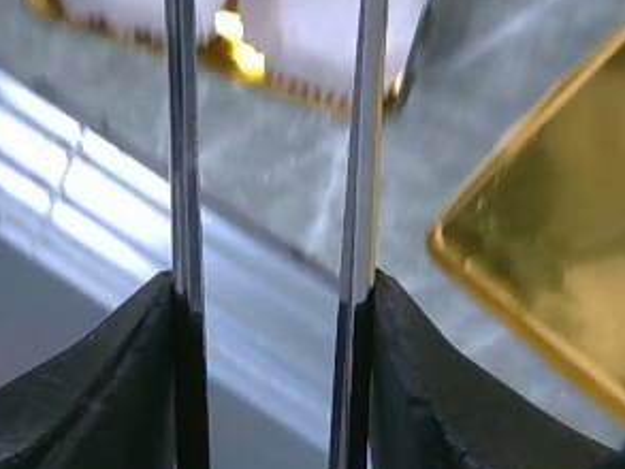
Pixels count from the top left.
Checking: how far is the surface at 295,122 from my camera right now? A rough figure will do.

Depth: 400 mm.

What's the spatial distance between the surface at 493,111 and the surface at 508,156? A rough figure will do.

22 mm

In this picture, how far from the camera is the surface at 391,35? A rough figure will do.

Estimated at 340 mm.

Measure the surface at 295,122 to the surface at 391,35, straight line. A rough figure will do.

They're about 77 mm apart.

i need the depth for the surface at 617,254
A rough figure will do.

About 384 mm from the camera.

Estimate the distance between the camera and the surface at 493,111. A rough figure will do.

Around 372 mm.

